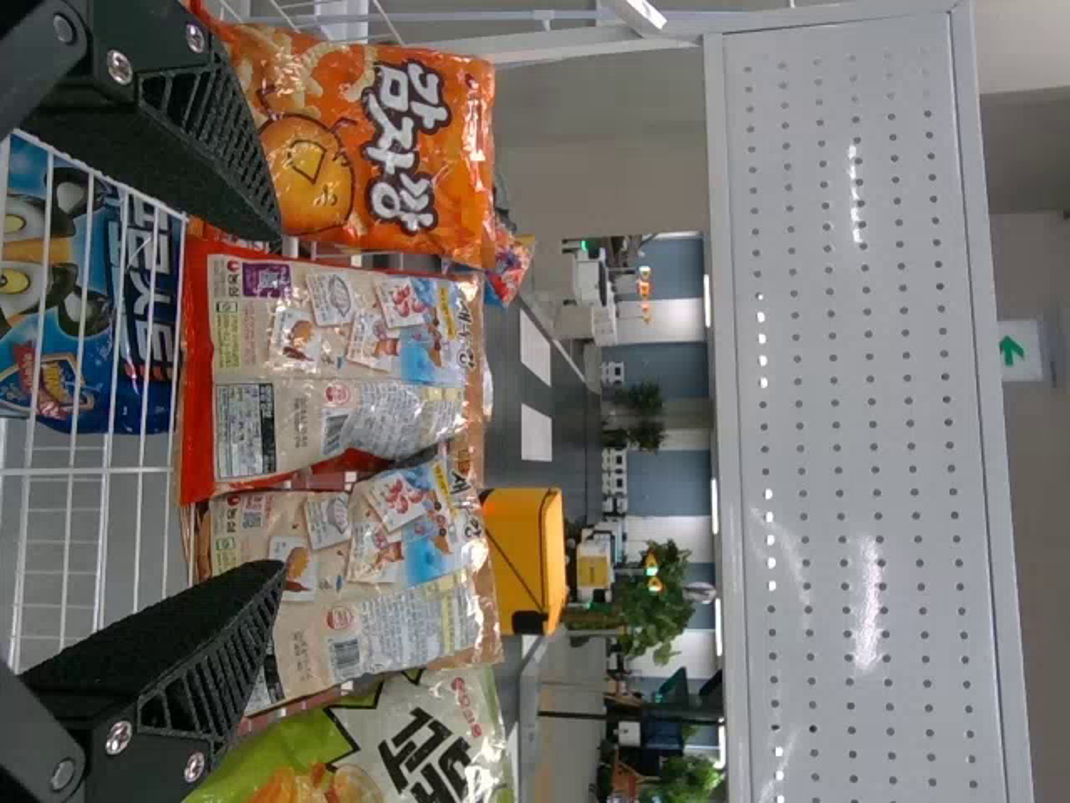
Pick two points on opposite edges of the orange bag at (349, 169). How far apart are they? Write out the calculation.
Real span ≈ 13.9 cm
Edges: (339, 243), (366, 46)
Span in pixels = √((366 − 339)² + (243 − 46)²) = 199 px
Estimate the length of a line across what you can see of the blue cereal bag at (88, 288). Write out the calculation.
Real span ≈ 16.8 cm
Edges: (84, 432), (92, 186)
Span in pixels = √((92 − 84)² + (432 − 186)²) = 246 px
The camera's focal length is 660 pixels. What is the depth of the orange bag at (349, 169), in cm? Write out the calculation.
Distance from the camera = focal length × real span ÷ span in pixels = 660 × 13.9 ÷ 199 = 46.1 cm
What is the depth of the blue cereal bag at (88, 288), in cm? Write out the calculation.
Distance from the camera = focal length × real span ÷ span in pixels = 660 × 16.8 ÷ 246 = 45.1 cm
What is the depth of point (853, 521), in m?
0.451
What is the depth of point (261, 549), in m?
0.414
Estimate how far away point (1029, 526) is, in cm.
227.8
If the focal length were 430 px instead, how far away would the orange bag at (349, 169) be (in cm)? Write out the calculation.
Distance from the camera = focal length × real span ÷ span in pixels = 430 × 13.9 ÷ 199 = 30.0 cm
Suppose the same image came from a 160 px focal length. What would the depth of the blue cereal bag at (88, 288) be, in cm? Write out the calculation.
Distance from the camera = focal length × real span ÷ span in pixels = 160 × 16.8 ÷ 246 = 10.9 cm
